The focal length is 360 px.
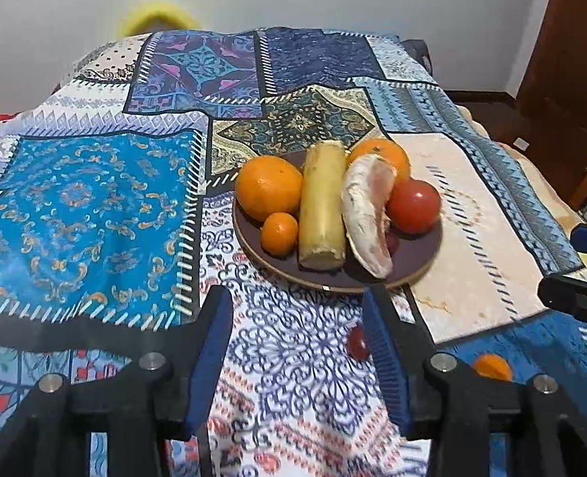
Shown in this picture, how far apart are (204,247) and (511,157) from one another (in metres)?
0.425

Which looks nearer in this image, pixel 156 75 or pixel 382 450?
pixel 382 450

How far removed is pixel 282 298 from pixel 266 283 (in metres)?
0.018

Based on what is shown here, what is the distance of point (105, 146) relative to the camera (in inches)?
14.43

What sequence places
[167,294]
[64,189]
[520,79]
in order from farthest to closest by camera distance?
[520,79] > [64,189] > [167,294]

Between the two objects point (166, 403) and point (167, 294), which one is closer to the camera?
point (166, 403)

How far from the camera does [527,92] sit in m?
1.731

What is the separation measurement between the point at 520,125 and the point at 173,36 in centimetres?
205.1

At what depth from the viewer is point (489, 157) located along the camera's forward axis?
0.425 m

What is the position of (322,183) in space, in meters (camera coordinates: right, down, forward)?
(0.023, -0.043, 0.281)

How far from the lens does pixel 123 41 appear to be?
48.8 cm

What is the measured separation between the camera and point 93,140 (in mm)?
370

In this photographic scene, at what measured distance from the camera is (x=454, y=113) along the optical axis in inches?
20.48

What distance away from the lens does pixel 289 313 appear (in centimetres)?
26.7

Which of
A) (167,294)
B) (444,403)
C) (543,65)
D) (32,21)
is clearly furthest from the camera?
(543,65)

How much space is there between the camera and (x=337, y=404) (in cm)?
21.9

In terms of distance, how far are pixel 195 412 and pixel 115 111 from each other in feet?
1.454

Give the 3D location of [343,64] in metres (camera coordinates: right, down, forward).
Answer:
(0.084, -0.290, 0.540)

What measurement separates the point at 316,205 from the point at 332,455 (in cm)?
18.2

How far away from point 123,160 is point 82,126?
0.107 metres

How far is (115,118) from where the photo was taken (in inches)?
15.64

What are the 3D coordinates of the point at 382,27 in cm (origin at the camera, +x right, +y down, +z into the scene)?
(40.1, -93.7, 135.2)

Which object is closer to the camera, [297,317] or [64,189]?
[297,317]
